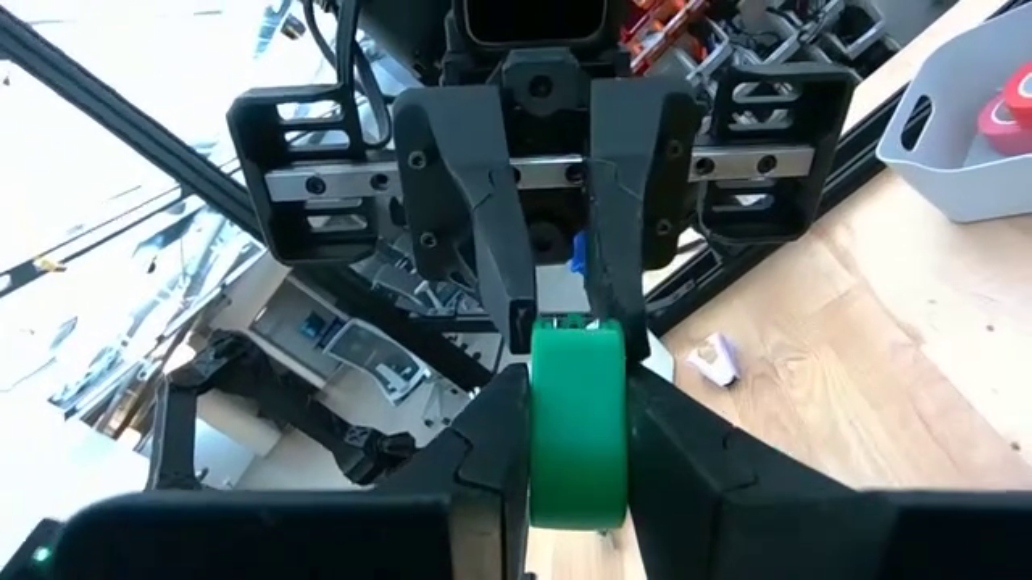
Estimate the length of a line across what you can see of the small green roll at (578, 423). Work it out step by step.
Real size ≈ 3.8 cm
Edges: (578, 314), (578, 529)
Size in pixels = 529 - 314 = 215 px
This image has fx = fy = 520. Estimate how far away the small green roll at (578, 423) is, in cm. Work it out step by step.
Depth = focal length * real size / size in pixels = 520 * 3.8 / 215 = 9.2 cm
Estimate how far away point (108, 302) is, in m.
3.80
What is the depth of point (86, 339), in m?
3.72
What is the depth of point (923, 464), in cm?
31.0
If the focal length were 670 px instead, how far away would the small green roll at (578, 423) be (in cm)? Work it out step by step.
Depth = focal length * real size / size in pixels = 670 * 3.8 / 215 = 11.8 cm
